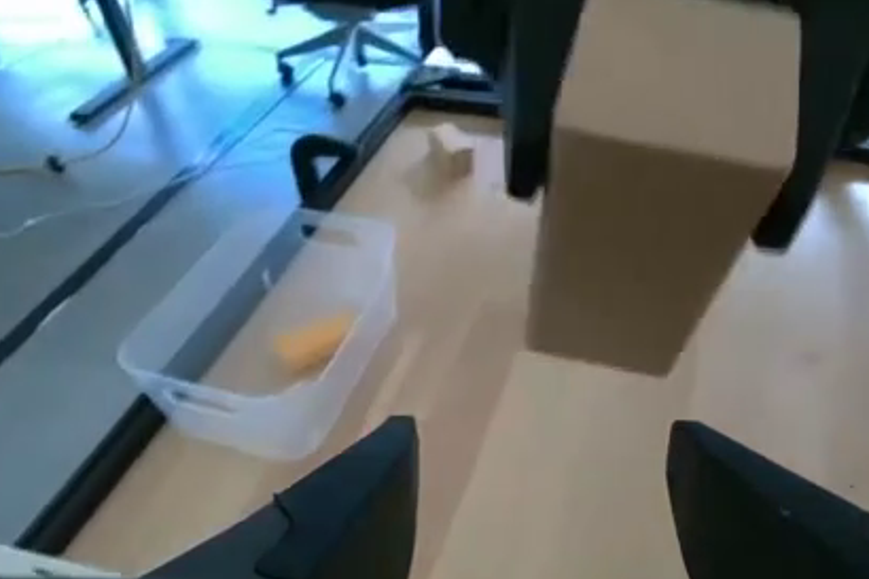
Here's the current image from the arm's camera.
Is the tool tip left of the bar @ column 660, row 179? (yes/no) Yes
